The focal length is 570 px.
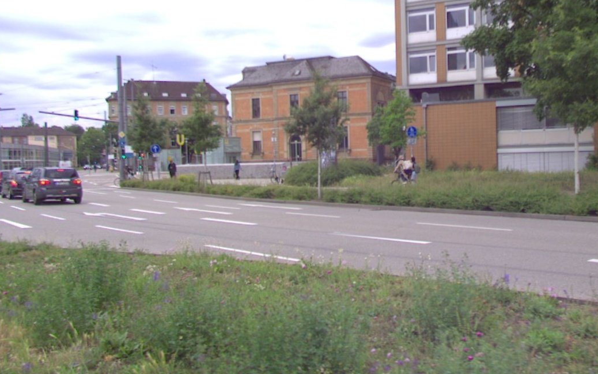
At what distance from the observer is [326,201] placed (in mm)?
23443

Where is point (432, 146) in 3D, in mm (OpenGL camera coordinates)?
(8897, 2648, -37392)

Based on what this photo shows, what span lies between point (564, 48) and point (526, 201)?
169 inches

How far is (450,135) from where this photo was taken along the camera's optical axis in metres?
36.7

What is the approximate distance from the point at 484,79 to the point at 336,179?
842 inches

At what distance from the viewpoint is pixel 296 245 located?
11.7 m

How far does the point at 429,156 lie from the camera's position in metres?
37.6

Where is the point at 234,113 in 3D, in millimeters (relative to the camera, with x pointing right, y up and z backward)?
(-8023, 9175, -75595)

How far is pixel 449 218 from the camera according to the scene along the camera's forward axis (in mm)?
17265

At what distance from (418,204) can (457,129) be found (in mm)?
19015

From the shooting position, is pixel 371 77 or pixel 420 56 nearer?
pixel 420 56

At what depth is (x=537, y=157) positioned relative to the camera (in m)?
33.7

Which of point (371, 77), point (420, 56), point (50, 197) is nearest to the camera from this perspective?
point (50, 197)

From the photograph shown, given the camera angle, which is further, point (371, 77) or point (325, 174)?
point (371, 77)

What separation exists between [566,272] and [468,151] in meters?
29.3

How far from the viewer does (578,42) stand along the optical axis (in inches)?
553

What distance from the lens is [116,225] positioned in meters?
18.0

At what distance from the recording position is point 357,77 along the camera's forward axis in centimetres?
6580

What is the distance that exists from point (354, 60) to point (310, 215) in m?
51.8

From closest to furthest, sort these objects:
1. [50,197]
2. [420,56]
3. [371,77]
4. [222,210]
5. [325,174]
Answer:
[222,210], [50,197], [325,174], [420,56], [371,77]

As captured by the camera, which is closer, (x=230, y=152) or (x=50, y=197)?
(x=50, y=197)

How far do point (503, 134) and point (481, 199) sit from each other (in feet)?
63.8

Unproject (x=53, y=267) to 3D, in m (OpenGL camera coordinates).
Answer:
(-3.64, -1.17, -9.26)
